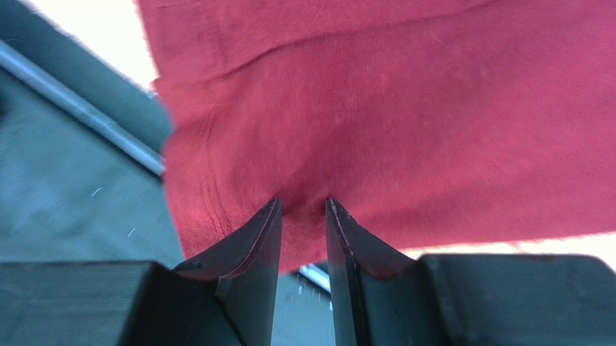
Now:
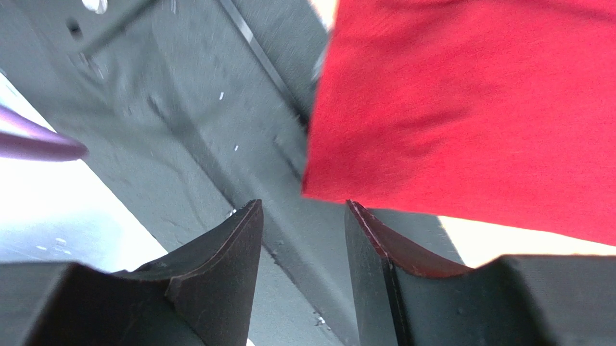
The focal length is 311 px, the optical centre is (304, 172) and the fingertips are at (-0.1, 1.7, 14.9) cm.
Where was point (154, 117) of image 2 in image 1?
[42, 230]
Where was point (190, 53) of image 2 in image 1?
[48, 165]
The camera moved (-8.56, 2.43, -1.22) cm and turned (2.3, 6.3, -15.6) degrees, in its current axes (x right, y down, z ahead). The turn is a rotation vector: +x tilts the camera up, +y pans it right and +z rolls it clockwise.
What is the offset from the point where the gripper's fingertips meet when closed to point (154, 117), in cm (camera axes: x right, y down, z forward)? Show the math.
Same point in image 1: (42, 230)
Lens distortion: small
Without the rotation = (42, 230) rotated by (-2.3, -6.3, 15.6) degrees = (-32, 164)
Disparity in x = -32 - 154 = -186 px
Pixels from centre = -32 - 304 = -336 px
Depth = (focal length × move right - pixels from centre × move ahead) / disparity = (311 × (-8.56) - (-336) × (-1.22)) / (-186) = (-2662.16 - 409.92) / (-186) = -3072.08 / (-186) = 16.5 cm
Right of the camera = (x - centre x) × depth / focal length = (154 - 304) × 16.5 / 311 = -8.0 cm
Down from the camera = (y - centre y) × depth / focal length = (117 - 172) × 16.5 / 311 = -2.9 cm
Offset = (right, down, depth) - fingertips = (-8.0, -2.9, 16.5) - (-0.1, 1.7, 14.9) = (-7.9, -4.6, 1.6) cm
Between the fingers? no
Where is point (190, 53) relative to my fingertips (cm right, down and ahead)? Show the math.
Same point in image 1: (48, 165)
Lens distortion: small
Without the rotation = (48, 165) rotated by (-2.3, -6.3, 15.6) degrees = (-2, 97)
Disparity in x = -2 - 190 = -192 px
Pixels from centre = -2 - 304 = -306 px
Depth = (focal length × move right - pixels from centre × move ahead) / disparity = (311 × (-8.56) - (-306) × (-1.22)) / (-192) = (-2662.16 - 373.32) / (-192) = -3035.48 / (-192) = 15.8 cm
Right of the camera = (x - centre x) × depth / focal length = (190 - 304) × 15.8 / 311 = -5.8 cm
Down from the camera = (y - centre y) × depth / focal length = (53 - 172) × 15.8 / 311 = -6.0 cm
Offset = (right, down, depth) - fingertips = (-5.8, -6.0, 15.8) - (-0.1, 1.7, 14.9) = (-5.7, -7.7, 0.9) cm
Between the fingers? no
